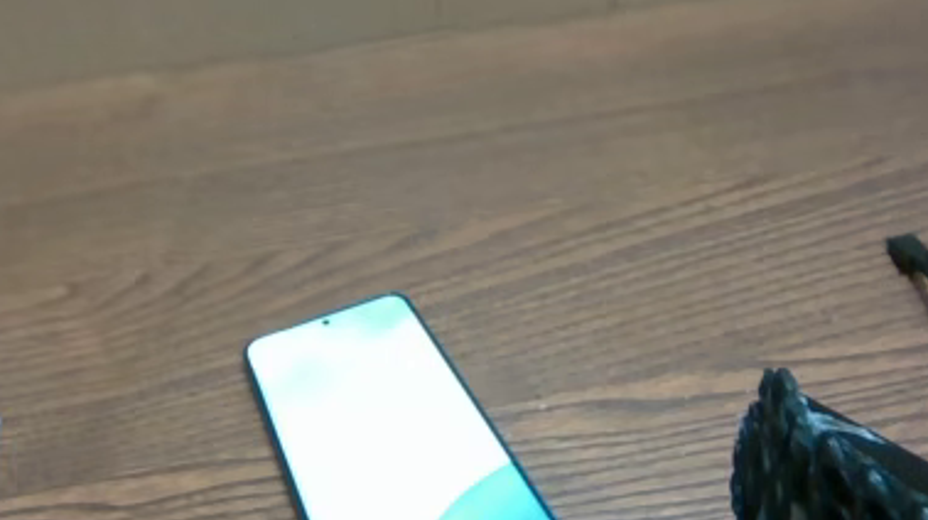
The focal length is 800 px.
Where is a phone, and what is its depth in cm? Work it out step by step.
Pixel: (416, 499)
Opposite edges: (297, 508), (497, 433)
Size in pixels = sqrt((497 - 297)^2 + (508 - 433)^2) = 214 px
True size: about 7.5 cm
Distance = focal length * true size / size in pixels = 800 * 7.5 / 214 = 28.0 cm
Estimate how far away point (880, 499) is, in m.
0.07
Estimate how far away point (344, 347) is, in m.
0.33
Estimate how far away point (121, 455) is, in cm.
30.3
